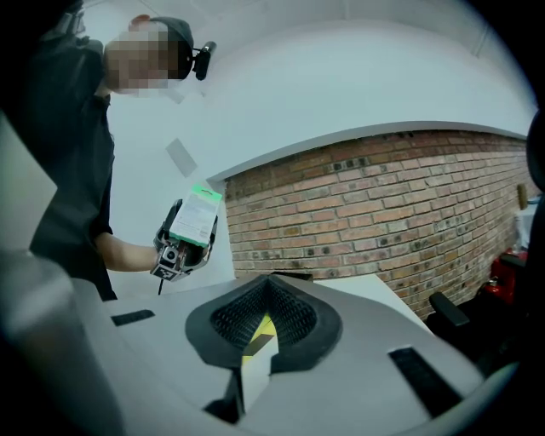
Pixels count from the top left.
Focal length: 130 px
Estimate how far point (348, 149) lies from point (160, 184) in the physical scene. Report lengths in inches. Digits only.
42.2
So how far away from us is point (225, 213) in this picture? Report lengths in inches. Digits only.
33.5
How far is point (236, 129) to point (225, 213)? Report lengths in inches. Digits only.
21.7
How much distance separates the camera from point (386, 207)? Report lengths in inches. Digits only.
19.9
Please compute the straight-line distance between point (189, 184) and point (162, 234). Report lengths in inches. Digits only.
24.8
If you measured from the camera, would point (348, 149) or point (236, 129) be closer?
point (348, 149)
